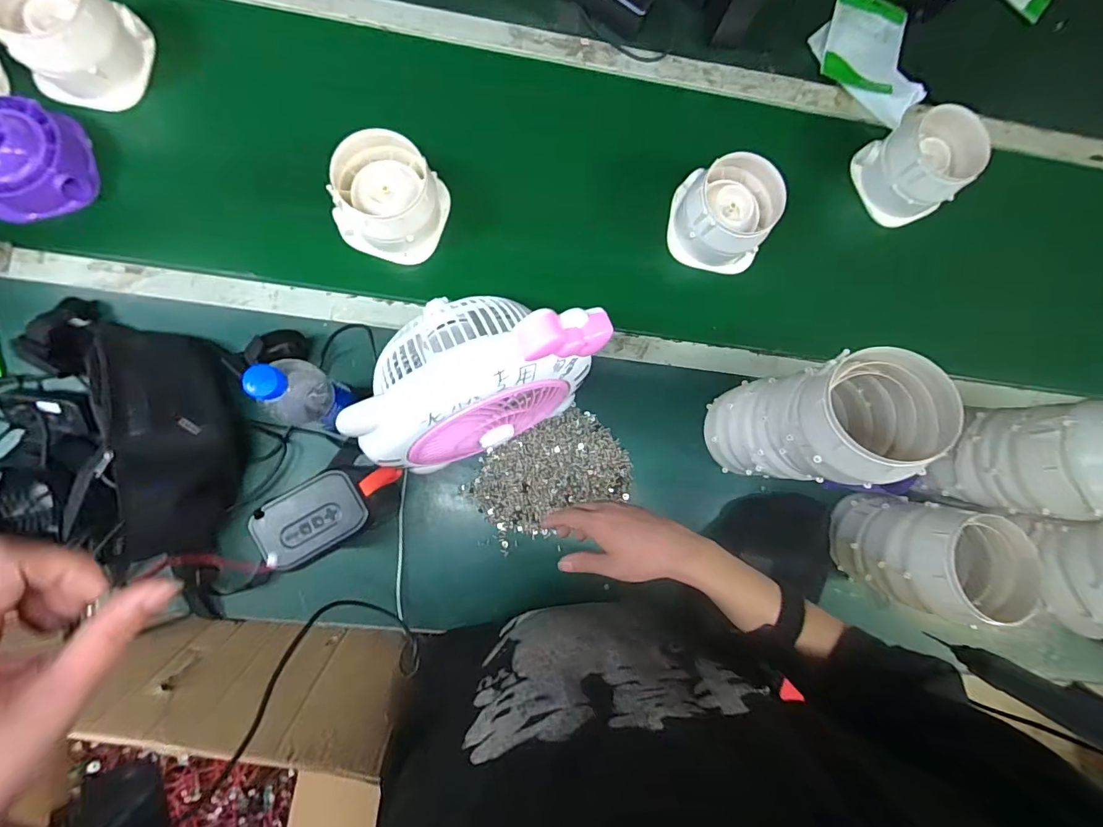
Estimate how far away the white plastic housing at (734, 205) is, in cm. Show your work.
Edge pixels: (730, 152), (729, 275)
True span ≈ 17.4 cm
Span in the image = √((730 - 729)² + (275 - 152)²) = 123 px
Focal length ≈ 480 px
Distance = focal length × true span / span in the image = 480 × 17.4 / 123 = 67.9 cm
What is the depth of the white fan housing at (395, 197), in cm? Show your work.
Edge pixels: (388, 130), (389, 262)
True span ≈ 17.8 cm
Span in the image = √((389 - 388)² + (262 - 130)²) = 132 px
Distance = focal length × true span / span in the image = 480 × 17.8 / 132 = 64.7 cm
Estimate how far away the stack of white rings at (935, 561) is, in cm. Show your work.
Edge pixels: (829, 540), (1042, 582)
True span ≈ 27.4 cm
Span in the image = √((1042 - 829)² + (582 - 540)²) = 217 px
Distance = focal length × true span / span in the image = 480 × 27.4 / 217 = 60.6 cm
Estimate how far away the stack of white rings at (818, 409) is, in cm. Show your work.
Edge pixels: (705, 446), (961, 399)
True span ≈ 30.5 cm
Span in the image = √((961 - 705)² + (446 - 399)²) = 260 px
Distance = focal length × true span / span in the image = 480 × 30.5 / 260 = 56.3 cm
